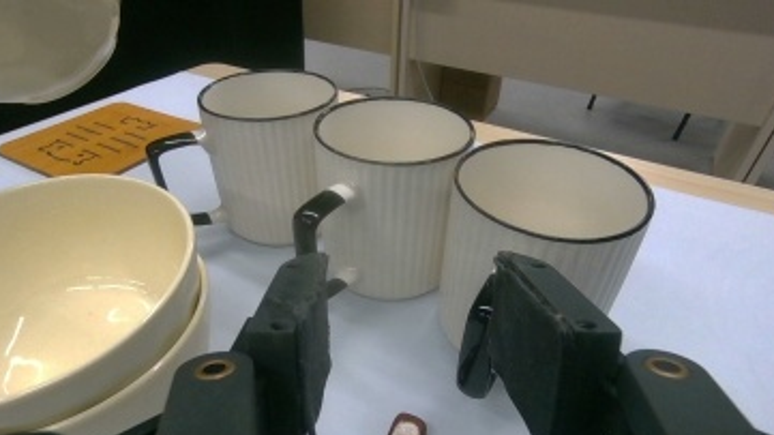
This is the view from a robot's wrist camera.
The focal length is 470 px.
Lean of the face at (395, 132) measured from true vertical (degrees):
14 deg
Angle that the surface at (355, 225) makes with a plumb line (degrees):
3 deg
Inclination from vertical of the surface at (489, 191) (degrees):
11 deg
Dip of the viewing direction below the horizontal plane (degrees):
34 deg
